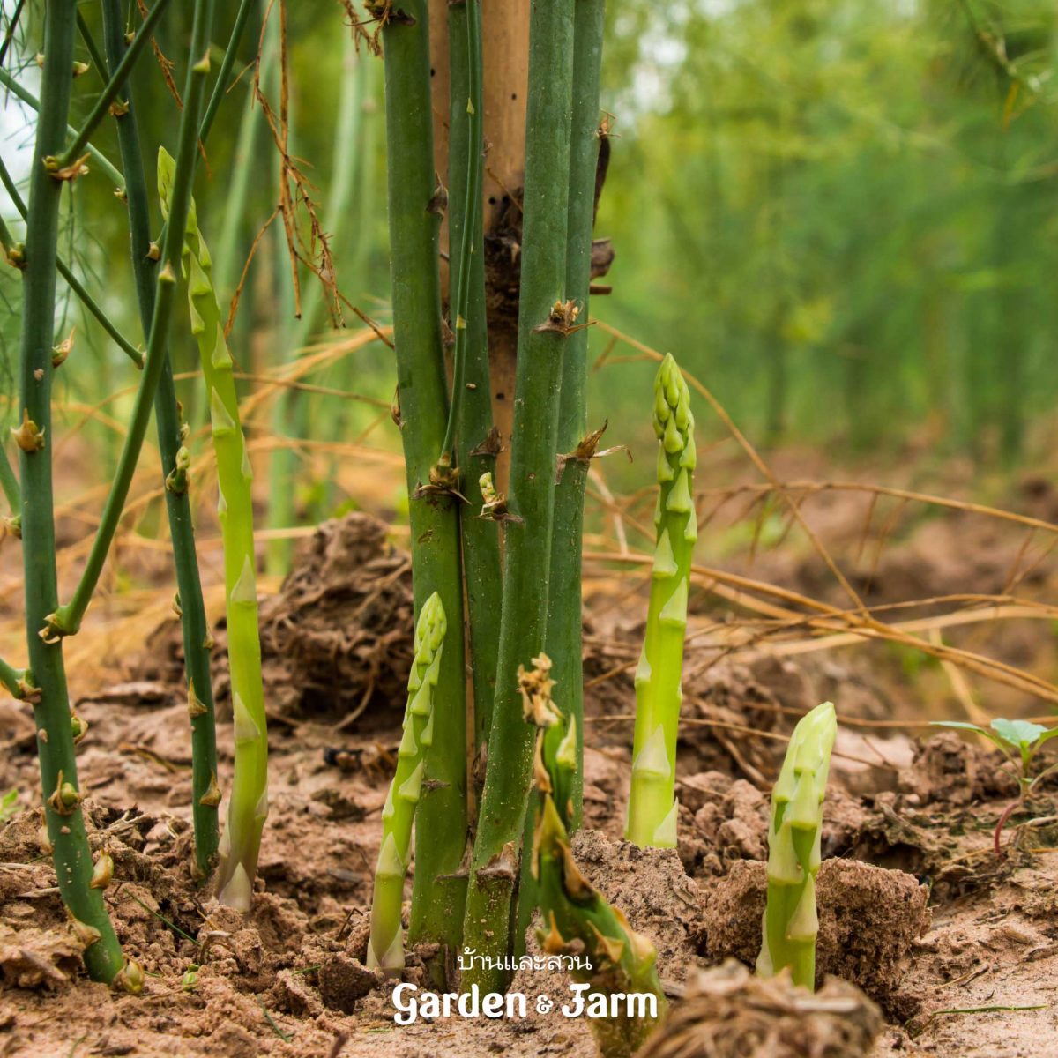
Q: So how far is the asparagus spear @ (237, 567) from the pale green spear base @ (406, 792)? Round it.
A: Roughly 9 cm.
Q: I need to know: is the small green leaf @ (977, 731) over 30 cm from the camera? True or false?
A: True.
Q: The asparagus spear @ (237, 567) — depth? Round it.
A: Its depth is about 52 cm.
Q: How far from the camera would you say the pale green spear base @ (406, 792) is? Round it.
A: Maybe 49 cm.
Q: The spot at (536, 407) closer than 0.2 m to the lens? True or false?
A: False.
